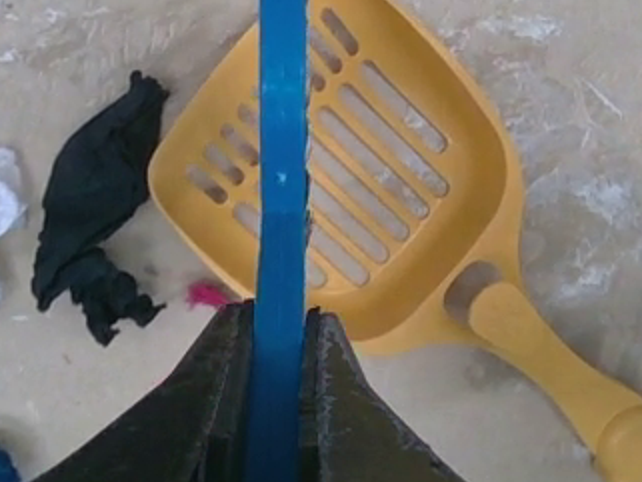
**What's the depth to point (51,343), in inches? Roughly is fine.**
~12 in

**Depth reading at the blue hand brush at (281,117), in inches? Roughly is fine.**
~6 in

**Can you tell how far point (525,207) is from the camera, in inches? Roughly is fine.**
~13 in

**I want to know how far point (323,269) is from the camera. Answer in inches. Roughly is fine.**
~12 in

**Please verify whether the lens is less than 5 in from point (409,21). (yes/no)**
No

